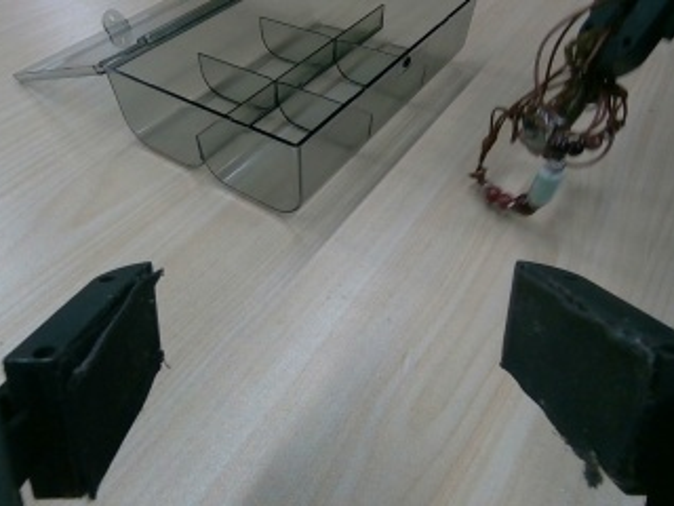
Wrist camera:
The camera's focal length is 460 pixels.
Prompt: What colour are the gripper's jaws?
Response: The gripper's jaws are black.

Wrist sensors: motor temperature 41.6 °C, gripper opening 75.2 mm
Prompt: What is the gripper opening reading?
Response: The gripper opening reads 75.2 mm.

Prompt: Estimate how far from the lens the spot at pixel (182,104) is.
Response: 20.2cm

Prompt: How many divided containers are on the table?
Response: one

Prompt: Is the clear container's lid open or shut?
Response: open

